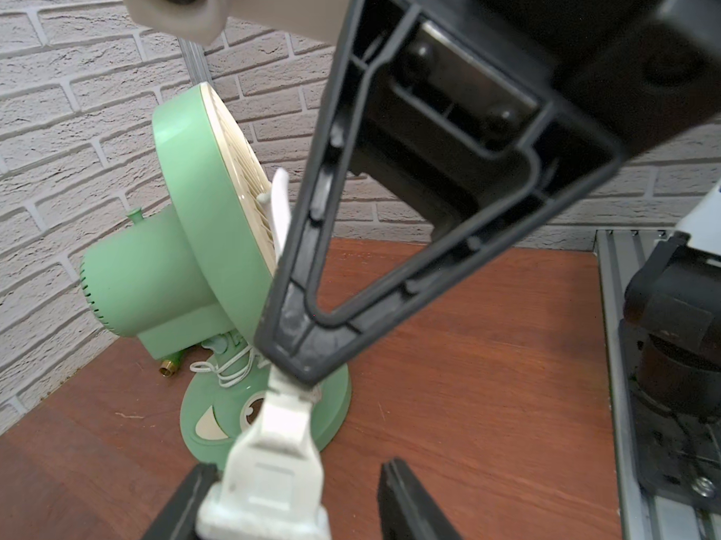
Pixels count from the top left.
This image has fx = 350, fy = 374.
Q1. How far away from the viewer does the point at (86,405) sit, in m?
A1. Somewhere near 0.447 m.

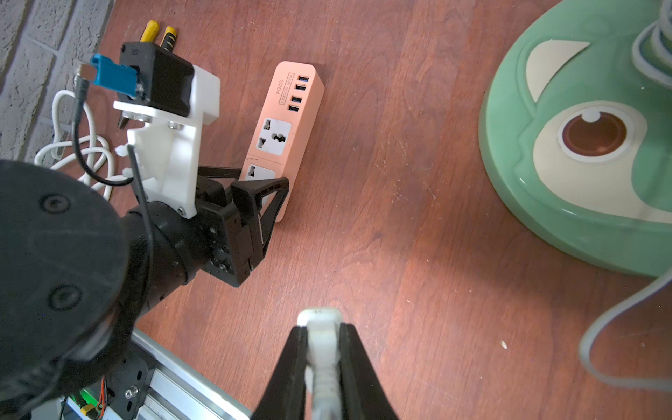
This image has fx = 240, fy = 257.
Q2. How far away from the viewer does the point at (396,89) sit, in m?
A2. Somewhere near 0.250 m.

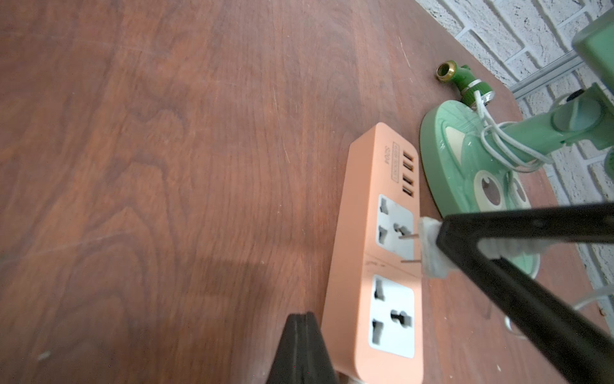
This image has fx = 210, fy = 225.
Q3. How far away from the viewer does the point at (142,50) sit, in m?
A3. Somewhere near 0.120 m.

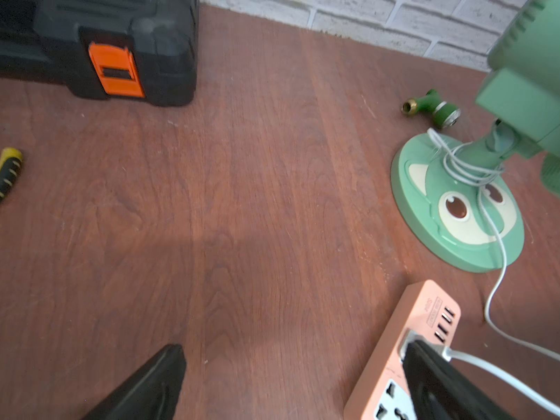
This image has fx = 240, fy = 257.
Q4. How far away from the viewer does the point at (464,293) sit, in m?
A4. Somewhere near 0.275 m.

